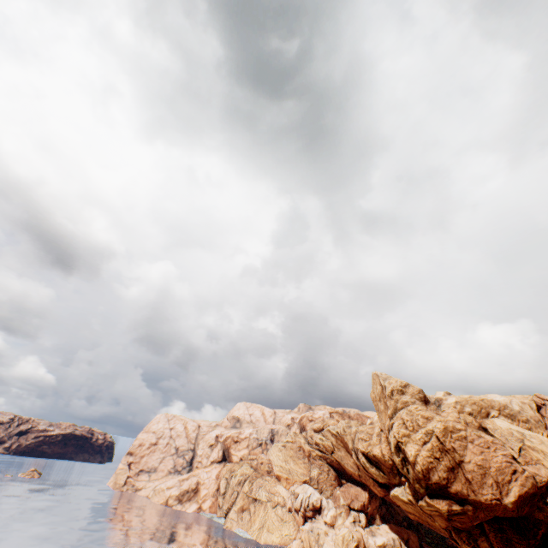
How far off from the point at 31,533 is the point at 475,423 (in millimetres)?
96064

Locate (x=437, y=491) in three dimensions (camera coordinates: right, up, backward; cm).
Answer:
(3071, -4065, -5131)

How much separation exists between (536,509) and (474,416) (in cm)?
1658

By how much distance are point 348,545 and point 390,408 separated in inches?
1342

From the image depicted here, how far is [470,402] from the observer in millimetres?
63625

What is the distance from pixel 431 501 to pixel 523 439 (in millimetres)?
22778

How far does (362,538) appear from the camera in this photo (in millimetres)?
70250

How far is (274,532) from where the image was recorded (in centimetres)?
7819

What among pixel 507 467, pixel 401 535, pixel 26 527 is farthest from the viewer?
pixel 401 535

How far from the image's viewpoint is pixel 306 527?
7606 cm

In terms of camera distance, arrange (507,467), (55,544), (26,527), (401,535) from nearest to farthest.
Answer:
(507,467) < (55,544) < (26,527) < (401,535)

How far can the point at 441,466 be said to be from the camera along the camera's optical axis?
50.9 m

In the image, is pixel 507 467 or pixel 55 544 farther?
pixel 55 544

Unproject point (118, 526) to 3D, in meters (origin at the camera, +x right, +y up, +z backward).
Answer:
(-38.57, -62.58, -68.00)

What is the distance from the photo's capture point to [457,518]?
49.2m

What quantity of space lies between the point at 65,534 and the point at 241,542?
137ft

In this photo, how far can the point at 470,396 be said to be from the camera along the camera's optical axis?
216ft

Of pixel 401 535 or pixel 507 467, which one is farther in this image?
pixel 401 535

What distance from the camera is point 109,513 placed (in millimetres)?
75562

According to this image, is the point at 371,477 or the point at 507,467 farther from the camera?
the point at 371,477

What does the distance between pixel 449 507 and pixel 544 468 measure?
1935 cm

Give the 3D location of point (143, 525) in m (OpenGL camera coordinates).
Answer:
(-34.10, -65.64, -71.56)

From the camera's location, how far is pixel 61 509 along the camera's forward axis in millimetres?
71500
